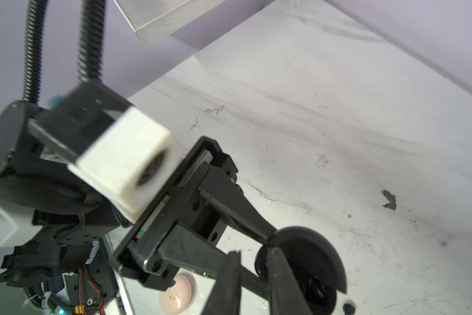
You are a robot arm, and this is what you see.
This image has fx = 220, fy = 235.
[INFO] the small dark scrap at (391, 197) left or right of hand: Right.
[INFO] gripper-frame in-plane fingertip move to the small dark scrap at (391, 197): Right 23.4 cm / down 15.8 cm.
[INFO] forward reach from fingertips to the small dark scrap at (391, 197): 22.5 cm.
